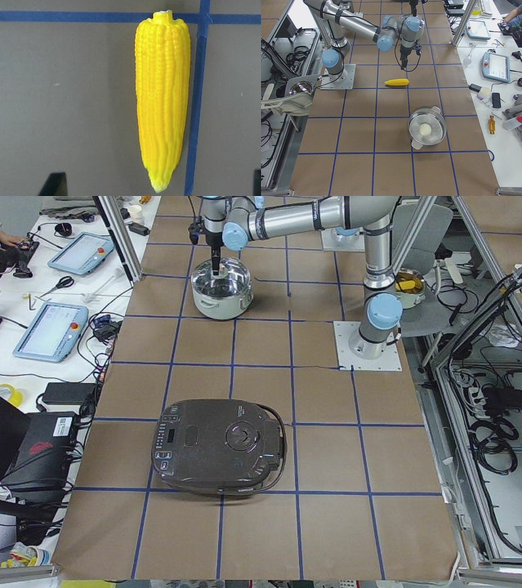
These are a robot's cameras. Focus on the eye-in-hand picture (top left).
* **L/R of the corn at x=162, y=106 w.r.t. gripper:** Right
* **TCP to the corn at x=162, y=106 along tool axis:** 114 millimeters
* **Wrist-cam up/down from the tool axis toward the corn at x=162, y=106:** Up
